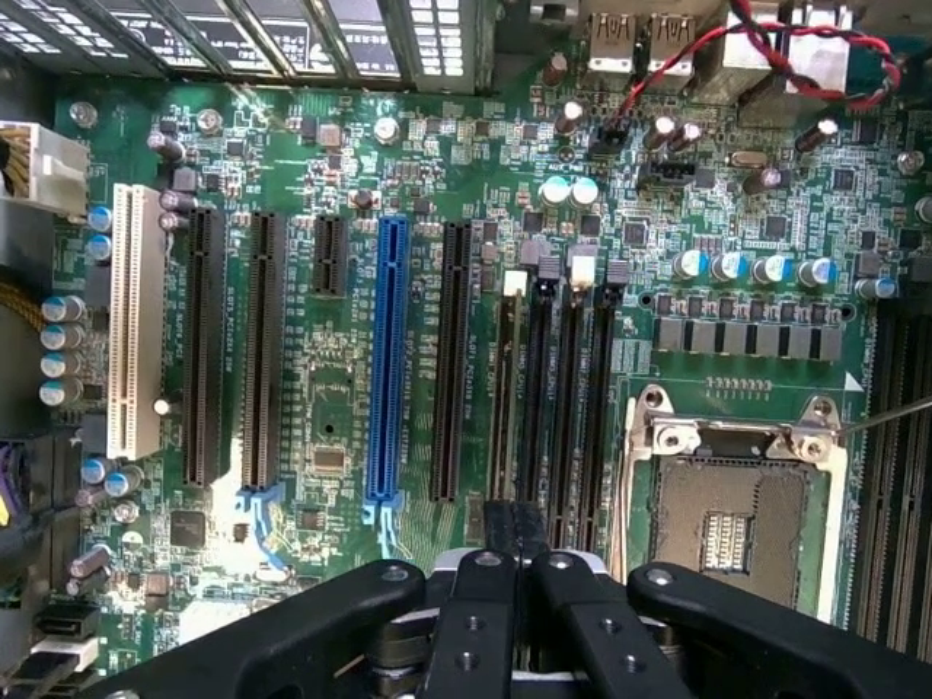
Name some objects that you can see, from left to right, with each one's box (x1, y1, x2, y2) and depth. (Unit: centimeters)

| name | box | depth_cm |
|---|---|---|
| cylindrical capacitor | [39, 377, 83, 408] | 18.3 |
| cylindrical capacitor | [41, 352, 83, 379] | 18.1 |
| cylindrical capacitor | [41, 296, 86, 323] | 18.0 |
| cylindrical capacitor | [41, 323, 84, 351] | 18.1 |
| cylindrical capacitor | [68, 545, 112, 578] | 18.9 |
| cylindrical capacitor | [103, 465, 143, 498] | 18.4 |
| white PCI slot | [106, 183, 166, 460] | 17.3 |
| black PCIe slot | [182, 208, 226, 488] | 17.8 |
| black PCIe slot | [242, 213, 287, 489] | 18.3 |
| blue PCIe slot | [366, 216, 409, 505] | 18.3 |
| black PCIe slot | [431, 223, 472, 502] | 18.5 |
| cylindrical capacitor | [642, 115, 676, 151] | 17.3 |
| cylindrical capacitor | [667, 122, 702, 153] | 17.3 |
| cylindrical capacitor | [673, 249, 708, 280] | 18.0 |
| cylindrical capacitor | [711, 252, 747, 283] | 18.0 |
| cylindrical capacitor | [743, 167, 782, 195] | 17.5 |
| cylindrical capacitor | [751, 255, 789, 284] | 18.0 |
| cylindrical capacitor | [795, 118, 839, 153] | 17.2 |
| cylindrical capacitor | [798, 258, 836, 287] | 17.9 |
| cylindrical capacitor | [855, 278, 897, 300] | 17.8 |

